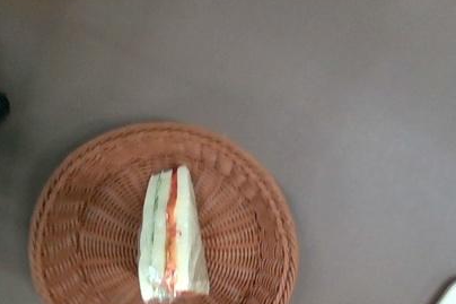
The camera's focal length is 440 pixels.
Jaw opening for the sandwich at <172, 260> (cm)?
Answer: 6.1 cm
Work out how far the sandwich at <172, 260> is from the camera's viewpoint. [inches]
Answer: 16.8 in
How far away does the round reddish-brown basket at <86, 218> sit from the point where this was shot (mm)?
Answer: 514 mm
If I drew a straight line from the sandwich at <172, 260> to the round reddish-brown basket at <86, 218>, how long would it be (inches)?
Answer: 5.9 in
